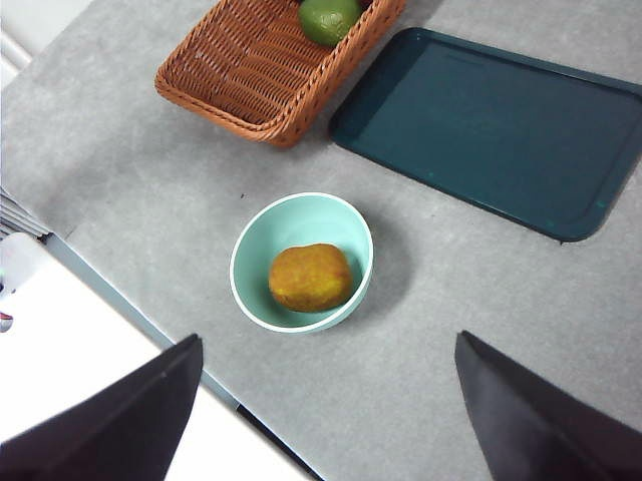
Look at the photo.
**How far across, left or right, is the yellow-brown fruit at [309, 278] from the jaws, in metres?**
Probably 0.016 metres to the left.

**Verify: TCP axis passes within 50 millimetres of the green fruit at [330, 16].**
No.

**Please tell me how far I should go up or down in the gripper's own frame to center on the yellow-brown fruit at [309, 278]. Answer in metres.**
It's 0.086 metres down in the gripper's frame.

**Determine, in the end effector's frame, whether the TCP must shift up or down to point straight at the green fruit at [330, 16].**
Move the gripper up.

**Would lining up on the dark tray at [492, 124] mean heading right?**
Yes.

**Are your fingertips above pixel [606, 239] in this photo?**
No.

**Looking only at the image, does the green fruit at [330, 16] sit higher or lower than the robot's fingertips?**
The green fruit at [330, 16] is higher in the image.

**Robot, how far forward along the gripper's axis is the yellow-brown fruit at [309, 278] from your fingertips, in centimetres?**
Something like 21.9 centimetres.

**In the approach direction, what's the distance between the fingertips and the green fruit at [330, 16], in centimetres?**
41.3 centimetres ahead.

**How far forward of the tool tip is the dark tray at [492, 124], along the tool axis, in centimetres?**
Looks like 32.5 centimetres.

